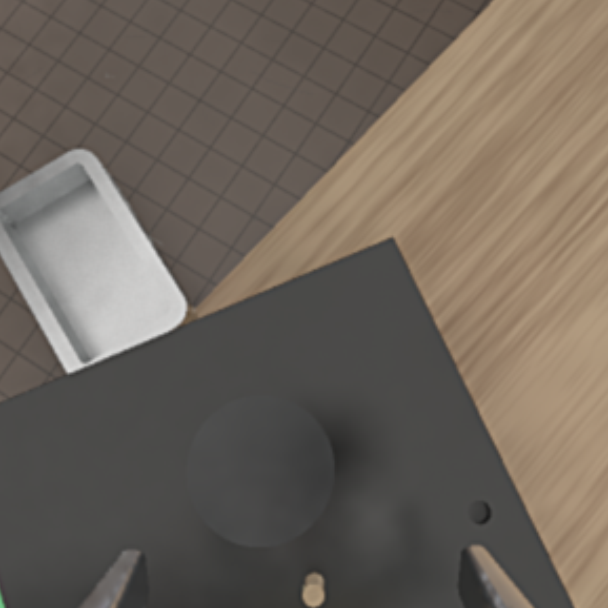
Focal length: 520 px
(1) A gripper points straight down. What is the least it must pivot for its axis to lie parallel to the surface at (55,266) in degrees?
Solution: 90°.
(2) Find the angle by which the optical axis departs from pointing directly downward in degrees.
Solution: 16°.
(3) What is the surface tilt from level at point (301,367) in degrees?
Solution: 0°.
